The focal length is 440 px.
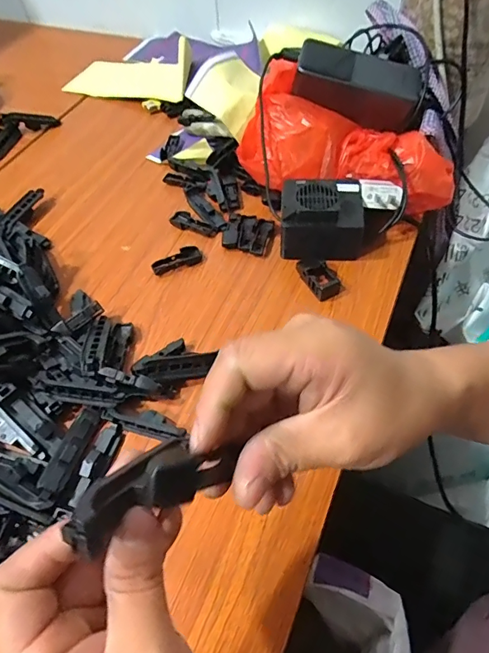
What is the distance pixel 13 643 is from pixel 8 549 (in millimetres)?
164

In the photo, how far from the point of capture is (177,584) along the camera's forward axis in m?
0.278

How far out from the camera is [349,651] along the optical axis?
0.431m

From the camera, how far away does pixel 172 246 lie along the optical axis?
1.484 feet

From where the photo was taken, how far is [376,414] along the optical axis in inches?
6.78

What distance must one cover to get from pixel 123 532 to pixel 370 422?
0.103 meters

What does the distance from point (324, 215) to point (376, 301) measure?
0.092 metres

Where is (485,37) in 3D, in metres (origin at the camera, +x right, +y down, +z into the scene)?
(0.257, -0.308, 0.464)

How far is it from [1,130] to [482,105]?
0.613m

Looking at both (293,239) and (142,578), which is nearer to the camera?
(142,578)

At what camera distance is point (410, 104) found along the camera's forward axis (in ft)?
1.460

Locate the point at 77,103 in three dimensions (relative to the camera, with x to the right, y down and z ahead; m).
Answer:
(-0.245, -0.327, 0.638)

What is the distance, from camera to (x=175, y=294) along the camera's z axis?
0.417 metres

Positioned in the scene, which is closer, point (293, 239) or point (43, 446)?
point (43, 446)

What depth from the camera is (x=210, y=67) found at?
50.4 centimetres

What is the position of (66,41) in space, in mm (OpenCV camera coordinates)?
(-309, -494, 754)

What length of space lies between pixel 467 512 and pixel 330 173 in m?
0.478

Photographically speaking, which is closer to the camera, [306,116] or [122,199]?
[306,116]

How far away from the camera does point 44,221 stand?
49.2 cm

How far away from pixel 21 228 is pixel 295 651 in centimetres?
51.4

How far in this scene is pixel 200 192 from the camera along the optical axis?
19.65 inches

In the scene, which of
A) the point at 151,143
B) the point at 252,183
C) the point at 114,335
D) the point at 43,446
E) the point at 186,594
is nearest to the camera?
the point at 186,594

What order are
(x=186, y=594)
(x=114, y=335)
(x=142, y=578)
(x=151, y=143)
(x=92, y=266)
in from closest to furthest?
1. (x=142, y=578)
2. (x=186, y=594)
3. (x=114, y=335)
4. (x=92, y=266)
5. (x=151, y=143)
